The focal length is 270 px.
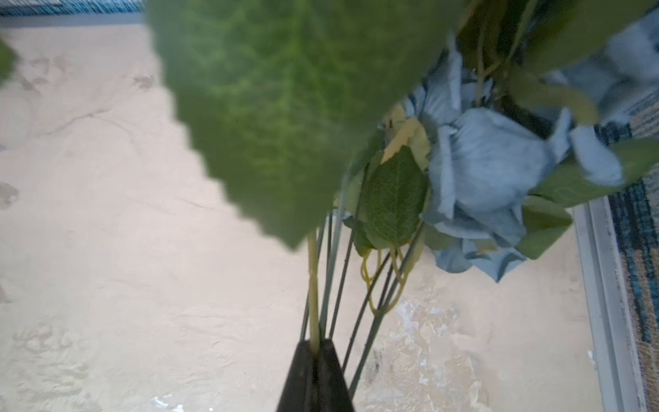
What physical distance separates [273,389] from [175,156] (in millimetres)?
197

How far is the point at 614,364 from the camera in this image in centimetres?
18.9

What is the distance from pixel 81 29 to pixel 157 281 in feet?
0.93

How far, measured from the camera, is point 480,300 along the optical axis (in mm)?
198

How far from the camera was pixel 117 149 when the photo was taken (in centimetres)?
24.0

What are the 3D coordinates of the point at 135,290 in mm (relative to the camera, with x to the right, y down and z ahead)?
(-156, 64, 207)

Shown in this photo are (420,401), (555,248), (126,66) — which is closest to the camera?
(420,401)

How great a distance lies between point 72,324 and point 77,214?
87 mm

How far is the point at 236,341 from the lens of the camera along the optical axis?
0.642 ft

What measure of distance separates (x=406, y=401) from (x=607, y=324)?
146 mm

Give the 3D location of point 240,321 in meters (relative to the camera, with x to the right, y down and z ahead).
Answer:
(-0.068, 0.082, 0.199)

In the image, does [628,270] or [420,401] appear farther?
[628,270]

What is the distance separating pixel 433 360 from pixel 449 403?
0.03m

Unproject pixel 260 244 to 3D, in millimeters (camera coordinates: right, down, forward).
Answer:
(-56, 29, 213)

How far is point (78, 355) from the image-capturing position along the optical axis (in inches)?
7.75

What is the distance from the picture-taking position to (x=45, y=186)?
234 millimetres

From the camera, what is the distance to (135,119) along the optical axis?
24.7 cm

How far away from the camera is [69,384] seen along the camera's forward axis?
192 mm

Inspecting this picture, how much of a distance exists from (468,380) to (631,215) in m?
0.18

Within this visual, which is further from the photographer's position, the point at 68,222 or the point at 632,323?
the point at 68,222

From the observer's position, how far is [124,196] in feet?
0.75

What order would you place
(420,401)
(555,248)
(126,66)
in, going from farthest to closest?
(126,66) → (555,248) → (420,401)

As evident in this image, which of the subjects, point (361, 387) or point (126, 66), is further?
point (126, 66)
